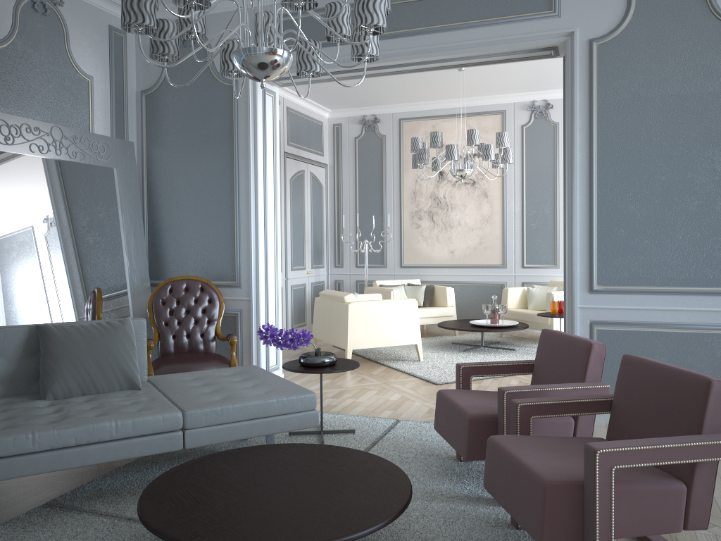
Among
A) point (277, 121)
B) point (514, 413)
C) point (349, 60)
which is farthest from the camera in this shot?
point (277, 121)

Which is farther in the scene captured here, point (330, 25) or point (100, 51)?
point (100, 51)

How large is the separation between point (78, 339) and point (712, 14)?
3.60m

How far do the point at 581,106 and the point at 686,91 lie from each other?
1.77 ft

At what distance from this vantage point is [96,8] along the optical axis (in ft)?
13.9

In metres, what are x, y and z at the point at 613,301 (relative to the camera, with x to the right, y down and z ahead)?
(1.43, 0.24, 3.53)

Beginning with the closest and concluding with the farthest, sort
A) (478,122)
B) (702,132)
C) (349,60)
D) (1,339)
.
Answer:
(1,339) < (702,132) < (349,60) < (478,122)

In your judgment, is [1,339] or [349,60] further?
[349,60]

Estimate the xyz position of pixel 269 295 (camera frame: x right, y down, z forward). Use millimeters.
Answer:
(-649, 255, 4442)

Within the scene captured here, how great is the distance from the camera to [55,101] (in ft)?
12.9

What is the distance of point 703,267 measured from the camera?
3.37 metres

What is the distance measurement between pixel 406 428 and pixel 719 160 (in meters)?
2.22

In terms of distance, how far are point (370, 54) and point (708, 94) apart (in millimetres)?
1970

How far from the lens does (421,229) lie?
7646 millimetres

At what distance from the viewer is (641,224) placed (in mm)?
3473

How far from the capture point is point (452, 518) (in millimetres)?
2316

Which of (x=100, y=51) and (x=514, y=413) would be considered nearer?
(x=514, y=413)

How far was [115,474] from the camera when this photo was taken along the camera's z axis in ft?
9.19

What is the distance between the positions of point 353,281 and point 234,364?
4.15 m

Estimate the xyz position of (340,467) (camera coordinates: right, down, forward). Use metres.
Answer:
(-0.07, 0.74, 2.22)

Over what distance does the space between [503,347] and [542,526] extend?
14.6 ft

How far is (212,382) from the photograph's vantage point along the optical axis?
3055mm

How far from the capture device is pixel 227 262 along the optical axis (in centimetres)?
439
